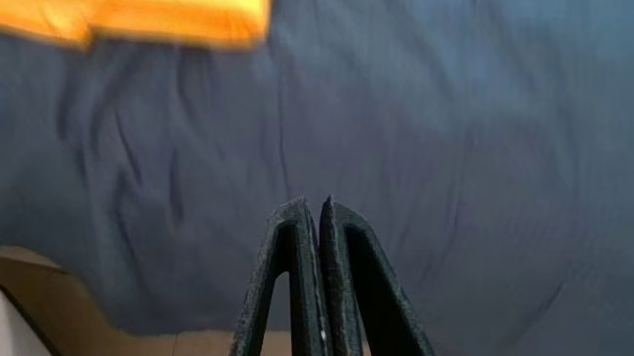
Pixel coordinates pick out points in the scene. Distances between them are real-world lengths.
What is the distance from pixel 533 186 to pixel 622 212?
0.200ft

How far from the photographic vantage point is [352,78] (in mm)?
427

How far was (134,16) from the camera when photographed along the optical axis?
397 mm

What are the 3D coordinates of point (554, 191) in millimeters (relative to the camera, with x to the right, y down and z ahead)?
(153, 10, 424)

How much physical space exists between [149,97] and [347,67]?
131 millimetres

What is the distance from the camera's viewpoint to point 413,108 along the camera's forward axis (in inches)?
16.76

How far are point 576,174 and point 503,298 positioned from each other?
0.10m

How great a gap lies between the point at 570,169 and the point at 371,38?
15.8cm

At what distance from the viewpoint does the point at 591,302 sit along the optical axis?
41.6 cm

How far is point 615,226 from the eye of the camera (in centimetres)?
42.3

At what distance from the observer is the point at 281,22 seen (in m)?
0.43

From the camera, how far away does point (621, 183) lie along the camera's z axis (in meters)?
0.43

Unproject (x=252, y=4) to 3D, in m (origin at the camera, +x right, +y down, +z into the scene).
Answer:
(-0.041, -0.106, 0.396)

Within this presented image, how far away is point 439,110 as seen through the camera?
0.43 metres

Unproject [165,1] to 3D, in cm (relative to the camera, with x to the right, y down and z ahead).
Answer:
(-9.5, -10.8, 39.1)

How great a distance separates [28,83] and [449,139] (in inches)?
10.88

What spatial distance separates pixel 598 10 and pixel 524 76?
0.09 metres

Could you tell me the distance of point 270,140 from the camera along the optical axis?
39.8 cm
